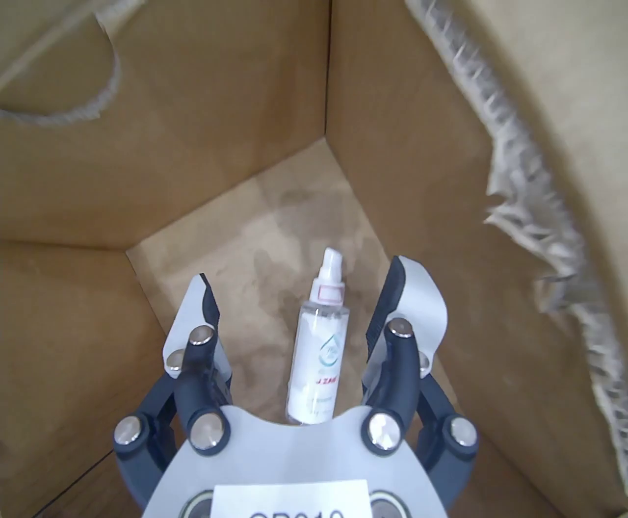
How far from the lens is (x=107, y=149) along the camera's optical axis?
0.371 feet

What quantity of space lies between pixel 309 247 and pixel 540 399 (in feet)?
0.574

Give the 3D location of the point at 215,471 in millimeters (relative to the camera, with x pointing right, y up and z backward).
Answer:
(-24, -54, -60)

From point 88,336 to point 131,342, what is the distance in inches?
1.36

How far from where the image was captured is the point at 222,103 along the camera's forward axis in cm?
12.4

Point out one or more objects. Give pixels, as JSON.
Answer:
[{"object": "clear spray bottle", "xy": [318, 363]}]

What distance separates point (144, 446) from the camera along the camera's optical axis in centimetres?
6.9

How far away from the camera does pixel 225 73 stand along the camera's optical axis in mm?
107

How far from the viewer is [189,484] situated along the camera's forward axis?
0.195 ft

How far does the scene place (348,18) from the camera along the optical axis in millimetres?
92

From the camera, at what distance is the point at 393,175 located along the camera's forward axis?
0.133m

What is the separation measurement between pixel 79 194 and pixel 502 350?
245mm

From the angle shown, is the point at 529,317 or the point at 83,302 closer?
the point at 529,317

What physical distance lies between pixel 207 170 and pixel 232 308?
123mm

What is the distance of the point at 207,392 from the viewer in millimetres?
70

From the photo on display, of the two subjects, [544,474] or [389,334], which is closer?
[389,334]

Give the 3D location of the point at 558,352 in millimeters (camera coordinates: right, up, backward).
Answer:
(92, -33, -81)
